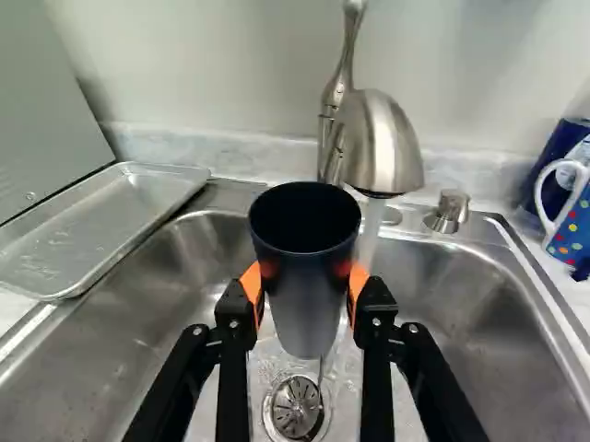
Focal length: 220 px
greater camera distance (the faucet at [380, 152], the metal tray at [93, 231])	the metal tray
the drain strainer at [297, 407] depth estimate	36.5 cm
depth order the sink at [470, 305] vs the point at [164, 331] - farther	the point at [164, 331]
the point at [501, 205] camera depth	40.6 cm
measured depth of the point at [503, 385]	26.8 cm
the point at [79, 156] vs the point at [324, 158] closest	the point at [324, 158]
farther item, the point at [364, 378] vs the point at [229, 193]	the point at [229, 193]
